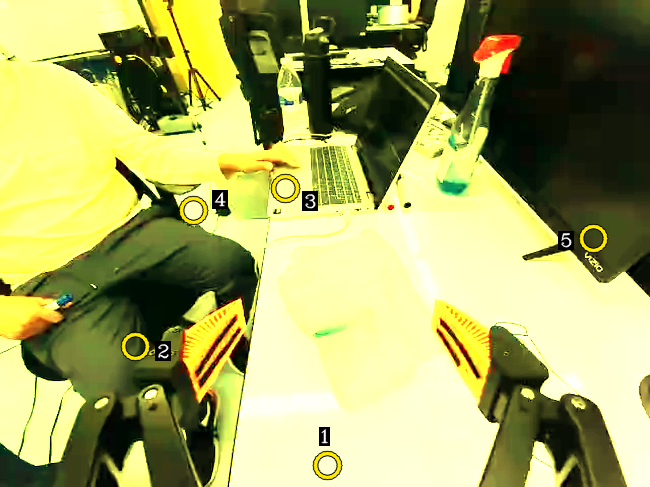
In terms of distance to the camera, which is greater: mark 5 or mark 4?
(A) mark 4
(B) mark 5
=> A
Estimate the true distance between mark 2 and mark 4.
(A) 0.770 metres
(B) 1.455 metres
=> B
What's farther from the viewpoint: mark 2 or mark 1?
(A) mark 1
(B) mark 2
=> B
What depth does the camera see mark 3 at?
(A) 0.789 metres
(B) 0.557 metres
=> B
